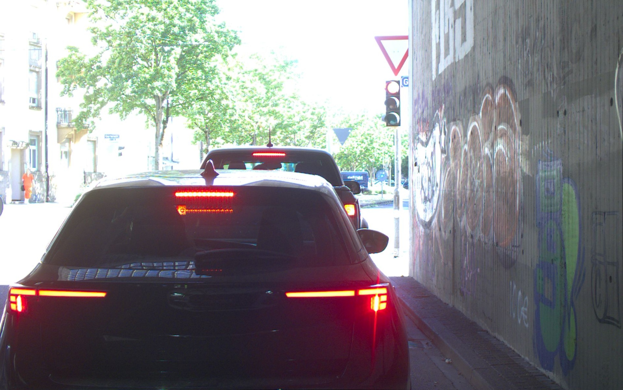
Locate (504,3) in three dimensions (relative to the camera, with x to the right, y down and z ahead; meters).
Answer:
(1.69, -1.61, 9.63)

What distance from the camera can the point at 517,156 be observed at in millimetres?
9102

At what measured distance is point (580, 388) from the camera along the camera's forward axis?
7.12 m

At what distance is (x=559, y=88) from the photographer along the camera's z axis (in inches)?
302

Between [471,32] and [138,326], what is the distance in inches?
306

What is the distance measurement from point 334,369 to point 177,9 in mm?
52136

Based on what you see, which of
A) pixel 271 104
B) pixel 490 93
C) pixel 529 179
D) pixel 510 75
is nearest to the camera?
pixel 529 179

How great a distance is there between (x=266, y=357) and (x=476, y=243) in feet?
23.0

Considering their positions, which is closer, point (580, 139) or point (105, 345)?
point (105, 345)

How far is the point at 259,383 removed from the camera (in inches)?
167

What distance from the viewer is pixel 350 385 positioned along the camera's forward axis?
436 cm

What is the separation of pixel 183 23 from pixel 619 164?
165 feet

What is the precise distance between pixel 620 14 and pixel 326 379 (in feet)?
10.3

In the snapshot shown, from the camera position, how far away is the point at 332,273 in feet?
14.6

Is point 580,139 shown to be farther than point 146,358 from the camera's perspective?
Yes

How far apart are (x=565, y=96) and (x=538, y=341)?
76.7 inches

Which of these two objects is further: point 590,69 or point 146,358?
point 590,69

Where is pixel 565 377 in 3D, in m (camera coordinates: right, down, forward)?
(1.72, 1.25, 7.48)

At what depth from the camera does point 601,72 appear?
6703 mm

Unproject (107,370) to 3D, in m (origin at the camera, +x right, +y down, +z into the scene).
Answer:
(-0.80, 0.71, 4.40)

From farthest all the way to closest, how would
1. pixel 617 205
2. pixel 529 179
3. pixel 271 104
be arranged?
pixel 271 104 > pixel 529 179 > pixel 617 205

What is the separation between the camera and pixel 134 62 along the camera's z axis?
196ft

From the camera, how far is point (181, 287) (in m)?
4.32
